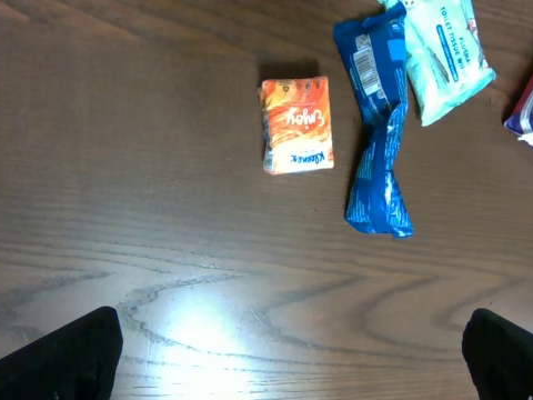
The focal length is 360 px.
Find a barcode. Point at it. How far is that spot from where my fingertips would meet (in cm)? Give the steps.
Where the fingertips would meet: at (286, 328), depth: about 9.5 cm
Barcode: at (365, 62), depth: about 29.0 cm
Ahead = object depth - fingertip depth = 29.0 - 9.5 = 19.5 cm
Right of the fingertips: about 6.2 cm
Down from the fingertips: about -14.5 cm
Distance = sqrt(ahead^2 + right^2 + down^2) = sqrt(19.5^2 + 6.2^2 + (-14.5)^2) = 25.1 cm
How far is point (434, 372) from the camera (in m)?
0.39
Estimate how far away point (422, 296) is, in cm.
36.9
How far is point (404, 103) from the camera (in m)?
0.28
